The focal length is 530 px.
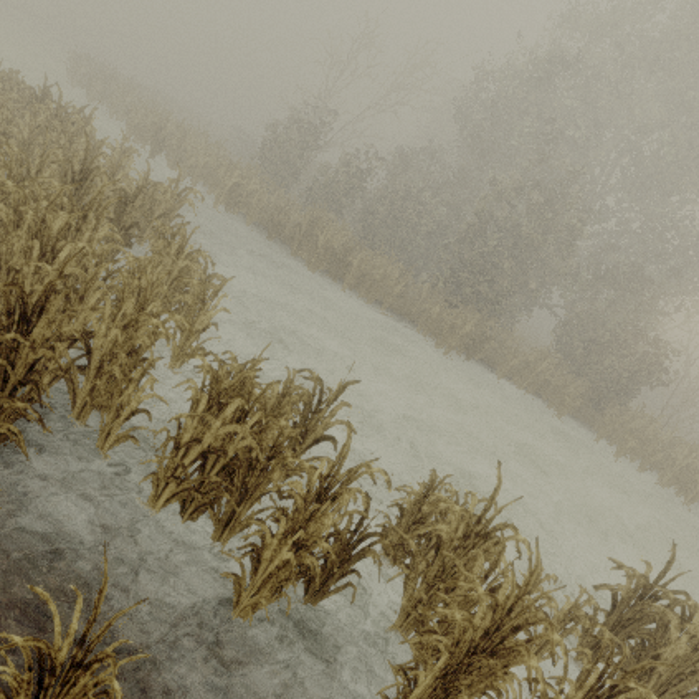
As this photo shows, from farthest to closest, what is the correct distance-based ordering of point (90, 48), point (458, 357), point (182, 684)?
1. point (90, 48)
2. point (458, 357)
3. point (182, 684)

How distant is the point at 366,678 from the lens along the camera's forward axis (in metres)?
4.61

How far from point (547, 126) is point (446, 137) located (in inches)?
973

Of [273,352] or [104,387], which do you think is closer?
[104,387]

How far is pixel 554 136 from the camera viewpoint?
21.7 metres

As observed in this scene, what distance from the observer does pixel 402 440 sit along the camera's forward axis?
33.7 feet

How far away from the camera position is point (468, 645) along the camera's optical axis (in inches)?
140

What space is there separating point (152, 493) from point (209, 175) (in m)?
20.1

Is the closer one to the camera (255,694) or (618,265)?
(255,694)

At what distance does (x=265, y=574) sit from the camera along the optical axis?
4.11 m

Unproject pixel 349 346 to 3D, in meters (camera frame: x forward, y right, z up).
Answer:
(14.02, -0.04, 0.07)

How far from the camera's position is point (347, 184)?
1060 inches

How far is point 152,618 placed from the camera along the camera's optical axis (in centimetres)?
391

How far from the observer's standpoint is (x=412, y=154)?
99.4 feet

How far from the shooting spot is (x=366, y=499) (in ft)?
15.2

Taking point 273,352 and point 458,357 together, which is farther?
point 458,357

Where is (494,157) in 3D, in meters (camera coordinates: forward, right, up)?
(25.87, 6.70, 8.90)

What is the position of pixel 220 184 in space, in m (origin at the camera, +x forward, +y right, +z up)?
(20.45, -5.00, 6.31)

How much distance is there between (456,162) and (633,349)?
45.6ft

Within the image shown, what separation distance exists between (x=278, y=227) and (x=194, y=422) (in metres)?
17.0

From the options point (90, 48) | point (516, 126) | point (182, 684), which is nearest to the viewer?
point (182, 684)

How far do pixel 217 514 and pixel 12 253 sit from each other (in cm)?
356

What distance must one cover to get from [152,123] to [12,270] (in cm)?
2128
